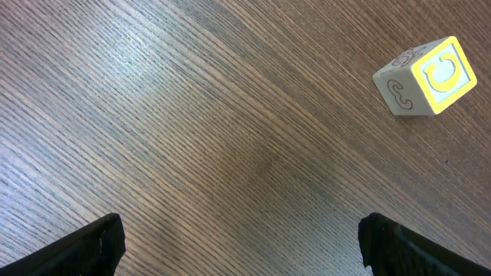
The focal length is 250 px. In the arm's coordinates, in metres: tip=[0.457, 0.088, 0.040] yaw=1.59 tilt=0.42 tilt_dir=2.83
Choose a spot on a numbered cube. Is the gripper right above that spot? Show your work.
Numbered cube: pixel (426, 77)
Where the gripper would land: (231, 189)
Error right in the picture ≈ 0.097 m
Error up in the picture ≈ 0.064 m
Picture right, in the arm's axes = (cos(yaw), sin(yaw)) = (cos(1.59), sin(1.59)) = (-0.019, 1.000)
Picture up, in the arm's axes = (-sin(yaw), cos(yaw)) = (-1.000, -0.019)
Move = error right × picture right + error up × picture up = 0.097 × (-0.019, 1.000) + 0.064 × (-1.000, -0.019) = (-0.066, 0.096) m
Target = tip + move = (0.457, 0.088) + (-0.066, 0.096) = (0.391, 0.184) m
Length of the move = √((-0.066)² + 0.096²) = 0.116 m
Lined up (within 0.02 m)? 0.116 ≥ 0.02, so no
